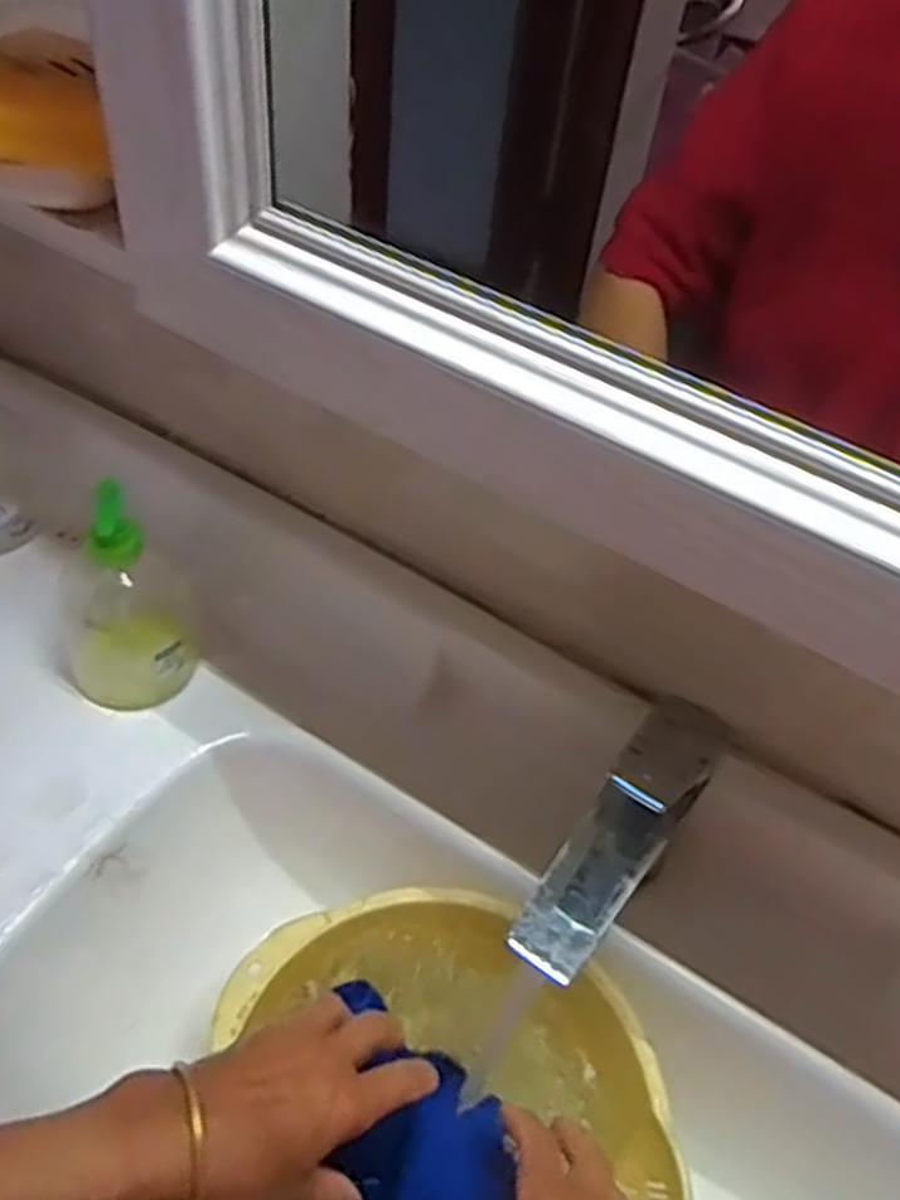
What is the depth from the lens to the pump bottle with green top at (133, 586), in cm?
63.3
